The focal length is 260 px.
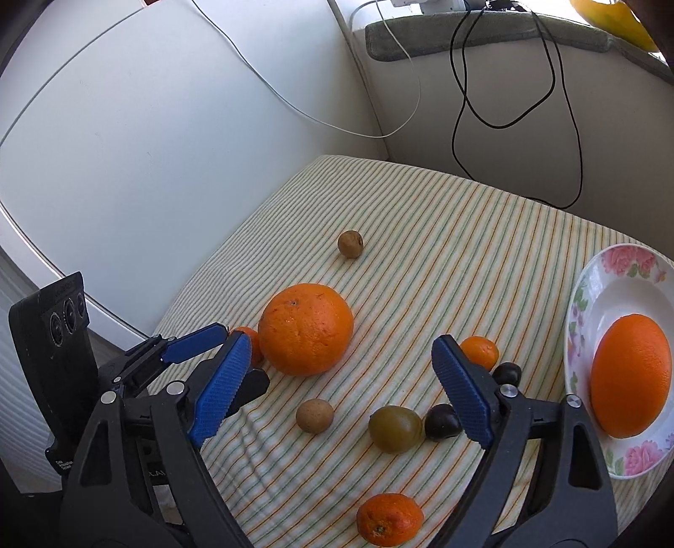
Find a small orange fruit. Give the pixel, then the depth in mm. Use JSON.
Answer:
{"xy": [480, 352], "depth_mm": 141}

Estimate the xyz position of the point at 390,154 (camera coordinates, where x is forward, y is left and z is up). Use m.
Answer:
(0.553, -0.121, 0.258)

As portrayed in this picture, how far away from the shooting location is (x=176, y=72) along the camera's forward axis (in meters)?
0.220

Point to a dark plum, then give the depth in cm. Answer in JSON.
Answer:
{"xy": [442, 422], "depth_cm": 12.5}

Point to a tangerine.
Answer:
(390, 519)

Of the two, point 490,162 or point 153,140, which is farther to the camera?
point 490,162

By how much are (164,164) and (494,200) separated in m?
0.399

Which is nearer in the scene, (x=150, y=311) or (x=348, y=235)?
(x=348, y=235)

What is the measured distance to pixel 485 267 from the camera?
7.59 inches

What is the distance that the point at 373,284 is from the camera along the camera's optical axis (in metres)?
0.229

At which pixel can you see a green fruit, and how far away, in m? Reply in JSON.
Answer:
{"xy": [396, 428], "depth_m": 0.125}

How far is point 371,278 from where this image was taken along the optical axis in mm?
234

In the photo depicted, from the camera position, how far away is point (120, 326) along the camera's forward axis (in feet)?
0.918

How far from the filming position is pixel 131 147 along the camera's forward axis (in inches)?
8.83

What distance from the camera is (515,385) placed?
4.74 inches

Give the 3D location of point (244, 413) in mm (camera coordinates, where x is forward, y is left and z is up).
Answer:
(190, 82, -128)

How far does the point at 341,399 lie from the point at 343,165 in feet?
1.052

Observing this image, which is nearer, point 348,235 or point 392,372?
point 392,372

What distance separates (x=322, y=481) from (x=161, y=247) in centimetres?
34.2

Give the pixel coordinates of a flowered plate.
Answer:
(590, 291)

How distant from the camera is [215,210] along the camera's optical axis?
1.141ft

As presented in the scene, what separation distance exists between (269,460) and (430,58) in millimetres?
545
